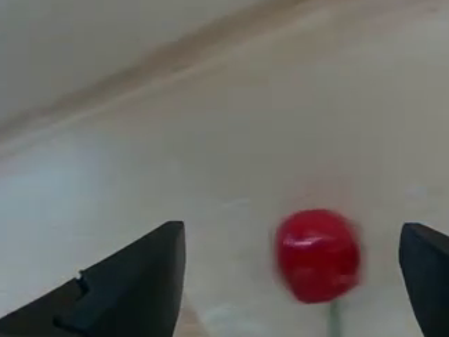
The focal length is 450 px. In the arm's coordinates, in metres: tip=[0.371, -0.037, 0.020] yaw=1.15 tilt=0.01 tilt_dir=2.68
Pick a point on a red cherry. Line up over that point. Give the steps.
Red cherry: pixel (318, 253)
Where the gripper would land: (290, 211)
Offset right in the picture ≈ 0.008 m
Offset up in the picture ≈ -0.010 m
Picture right, in the arm's axes = (cos(yaw), sin(yaw)) = (cos(1.15), sin(1.15)) = (0.408, 0.913)
Picture up, in the arm's axes = (-sin(yaw), cos(yaw)) = (-0.913, 0.408)
Move = offset right × picture right + offset up × picture up = 0.008 × (0.408, 0.913) + (-0.010) × (-0.913, 0.408) = (0.012, 0.003) m
Target = tip + move = (0.371, -0.037) + (0.012, 0.003) = (0.383, -0.034) m
Length of the move = √(0.012² + 0.003²) = 0.012 m
Lined up before moving (within 0.02 m)? 0.012 < 0.02, so yes
